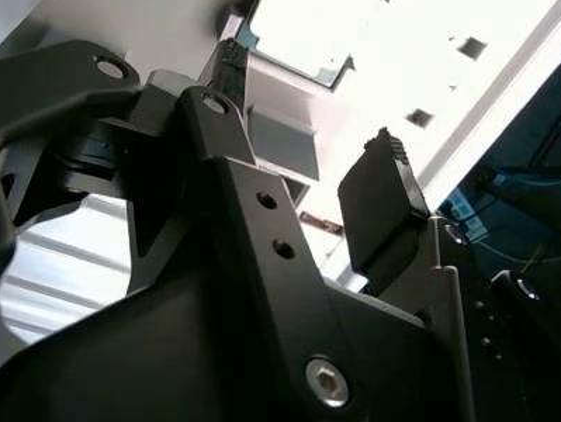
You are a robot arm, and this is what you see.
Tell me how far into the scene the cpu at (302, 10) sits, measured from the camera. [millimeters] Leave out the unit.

219

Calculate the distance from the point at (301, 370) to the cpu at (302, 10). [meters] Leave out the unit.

0.180

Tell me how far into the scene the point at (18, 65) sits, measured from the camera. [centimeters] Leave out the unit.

9.5

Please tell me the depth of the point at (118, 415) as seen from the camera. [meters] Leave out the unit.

0.060

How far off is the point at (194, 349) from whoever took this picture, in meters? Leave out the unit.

0.072

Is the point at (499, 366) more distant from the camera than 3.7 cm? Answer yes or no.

Yes.

